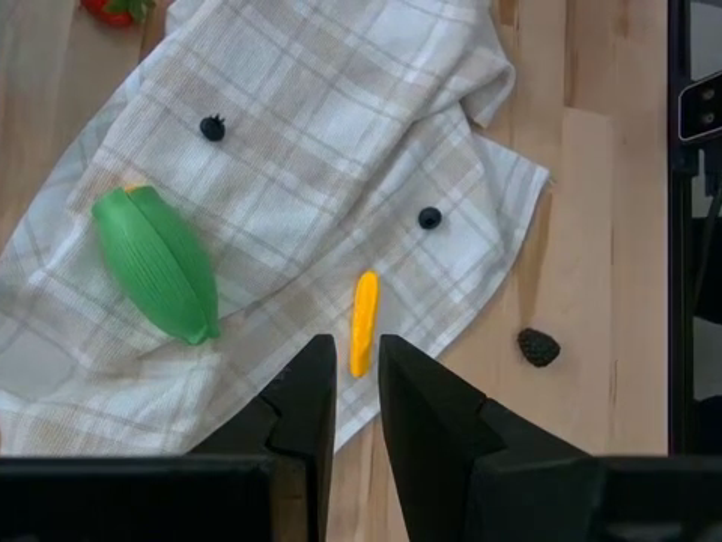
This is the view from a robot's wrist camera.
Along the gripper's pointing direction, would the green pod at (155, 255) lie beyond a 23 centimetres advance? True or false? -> false
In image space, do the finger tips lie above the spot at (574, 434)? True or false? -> true
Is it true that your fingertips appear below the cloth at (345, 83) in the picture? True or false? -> true
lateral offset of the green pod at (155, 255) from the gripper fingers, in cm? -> left by 9.2
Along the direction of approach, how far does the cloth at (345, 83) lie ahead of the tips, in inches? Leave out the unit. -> 9.8
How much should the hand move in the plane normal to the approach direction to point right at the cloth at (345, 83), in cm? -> right by 0.5 / up by 6.5
